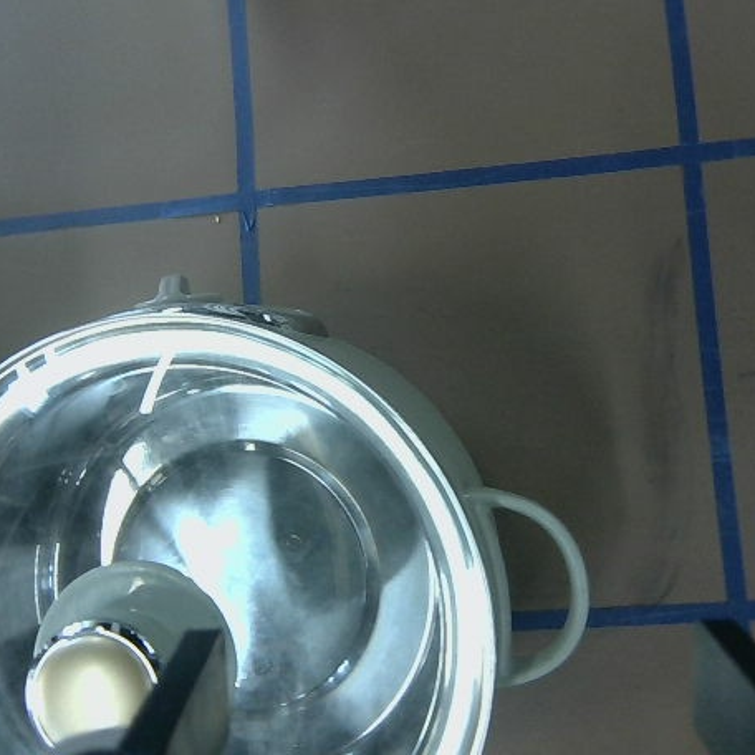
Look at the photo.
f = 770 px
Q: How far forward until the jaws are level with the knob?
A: roughly 59 mm
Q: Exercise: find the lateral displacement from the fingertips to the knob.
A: left: 101 mm
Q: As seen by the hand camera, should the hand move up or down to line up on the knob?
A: down
